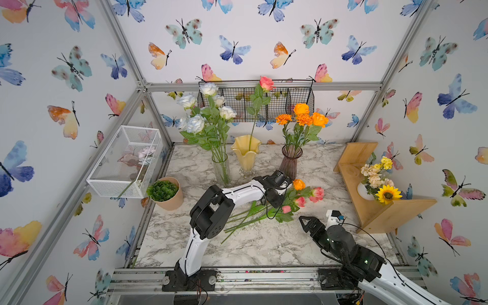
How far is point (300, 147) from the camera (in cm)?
91.3
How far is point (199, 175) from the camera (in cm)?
108.4
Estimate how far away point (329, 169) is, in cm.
110.7
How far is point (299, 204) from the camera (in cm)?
93.9
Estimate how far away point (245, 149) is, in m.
0.992
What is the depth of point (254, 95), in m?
0.866
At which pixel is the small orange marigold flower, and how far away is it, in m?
(282, 119), 0.846 m
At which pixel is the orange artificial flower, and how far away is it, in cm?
(319, 120), 81.3 cm
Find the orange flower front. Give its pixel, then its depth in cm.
(302, 119), 81.9 cm
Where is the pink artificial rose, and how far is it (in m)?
(259, 97), 0.851 m
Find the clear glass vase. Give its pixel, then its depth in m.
(220, 159), 0.946 m
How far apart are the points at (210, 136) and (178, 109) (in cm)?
17.1
